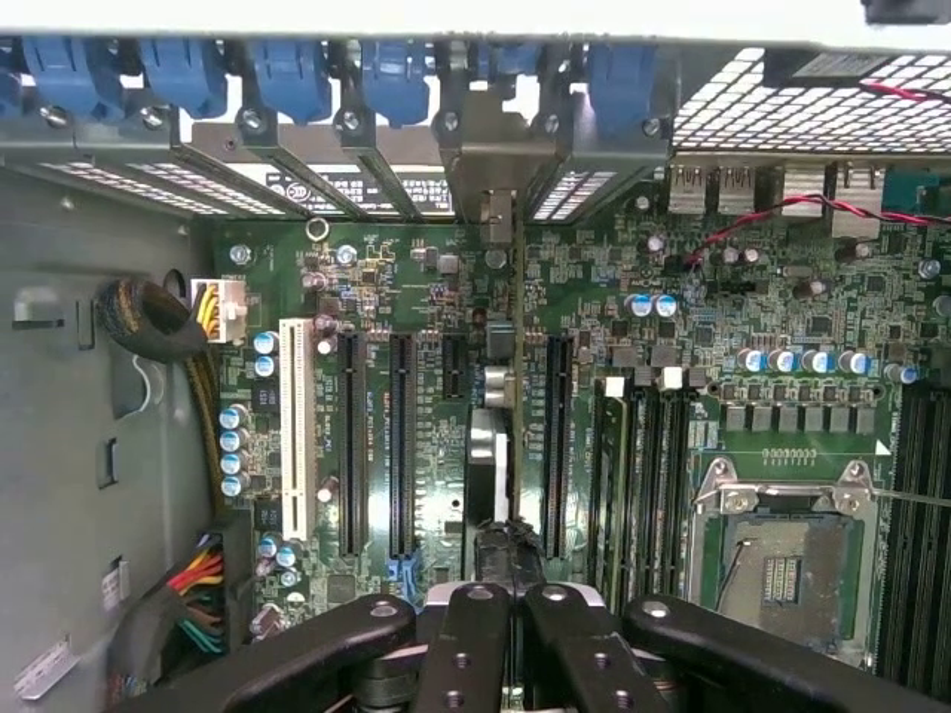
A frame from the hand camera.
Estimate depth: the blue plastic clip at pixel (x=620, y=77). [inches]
~4.1 in
